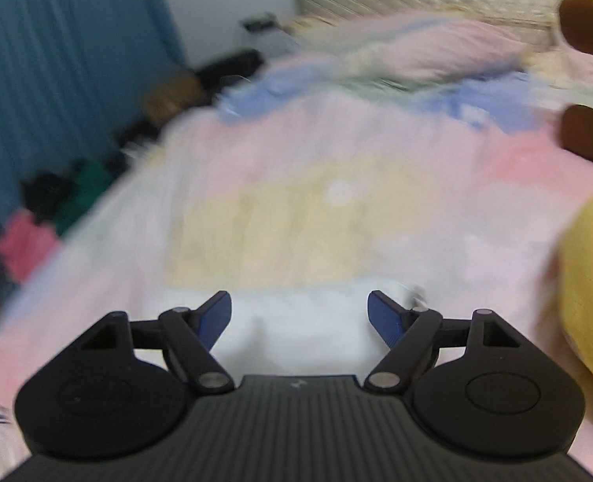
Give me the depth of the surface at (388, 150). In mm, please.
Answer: Roughly 348 millimeters from the viewpoint.
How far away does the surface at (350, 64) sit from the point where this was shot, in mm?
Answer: Estimated at 532 millimeters.
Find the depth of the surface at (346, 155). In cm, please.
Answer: Roughly 36 centimeters from the viewpoint.
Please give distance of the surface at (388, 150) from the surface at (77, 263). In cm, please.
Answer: Roughly 48 centimeters in a straight line.
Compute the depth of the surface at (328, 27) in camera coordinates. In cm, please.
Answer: Close to 78 centimeters.
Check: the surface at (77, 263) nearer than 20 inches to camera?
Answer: yes
